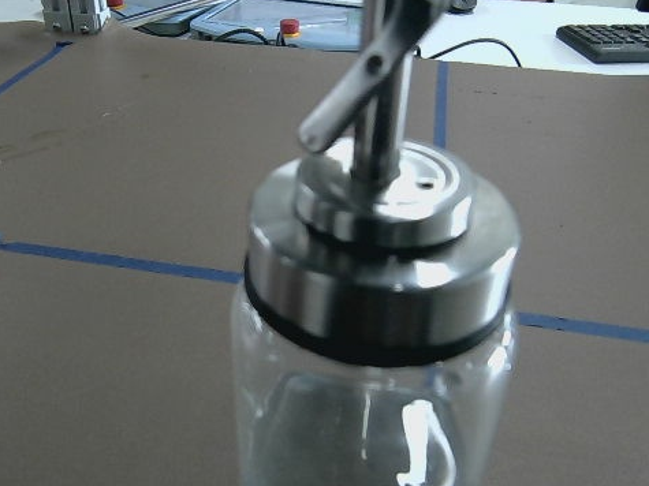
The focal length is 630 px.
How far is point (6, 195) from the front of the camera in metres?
0.423

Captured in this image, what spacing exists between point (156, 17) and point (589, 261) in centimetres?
81.8

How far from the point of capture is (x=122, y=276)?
1.176ft

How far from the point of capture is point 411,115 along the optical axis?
56.5 cm

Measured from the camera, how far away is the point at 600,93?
626 millimetres

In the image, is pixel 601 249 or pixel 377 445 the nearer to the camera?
pixel 377 445

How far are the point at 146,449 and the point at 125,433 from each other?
0.014 m

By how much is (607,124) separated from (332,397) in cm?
53.1

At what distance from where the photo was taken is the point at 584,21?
46.48 inches

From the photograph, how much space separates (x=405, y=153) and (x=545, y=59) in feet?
3.202

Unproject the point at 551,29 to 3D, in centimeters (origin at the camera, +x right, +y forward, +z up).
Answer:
(39.1, 113.1, 37.0)

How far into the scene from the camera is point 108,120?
0.528 m

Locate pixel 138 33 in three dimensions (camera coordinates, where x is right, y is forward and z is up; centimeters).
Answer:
(-21.1, 71.0, 23.8)

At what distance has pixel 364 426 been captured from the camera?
0.379 ft

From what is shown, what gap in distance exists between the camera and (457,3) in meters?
1.195

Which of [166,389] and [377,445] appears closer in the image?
[377,445]

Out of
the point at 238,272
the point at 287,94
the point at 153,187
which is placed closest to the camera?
the point at 238,272

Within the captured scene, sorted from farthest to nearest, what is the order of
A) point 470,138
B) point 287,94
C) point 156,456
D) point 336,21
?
point 336,21
point 287,94
point 470,138
point 156,456

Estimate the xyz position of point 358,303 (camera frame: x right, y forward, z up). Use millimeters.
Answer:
(5, 103, -10)

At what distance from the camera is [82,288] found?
0.348m

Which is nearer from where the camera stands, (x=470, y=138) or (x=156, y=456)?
(x=156, y=456)

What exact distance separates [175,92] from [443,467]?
520 millimetres

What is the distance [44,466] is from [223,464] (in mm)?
74
